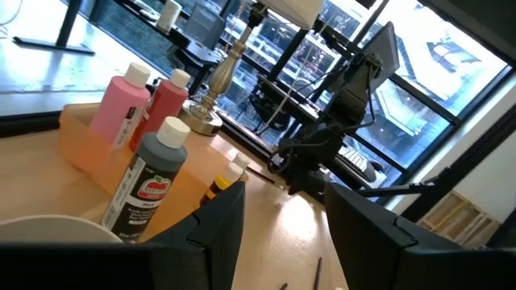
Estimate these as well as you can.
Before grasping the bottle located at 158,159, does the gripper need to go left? yes
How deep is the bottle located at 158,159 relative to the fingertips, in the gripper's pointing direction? 0.141 m
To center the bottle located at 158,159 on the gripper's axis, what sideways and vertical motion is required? left by 0.111 m; down by 0.044 m
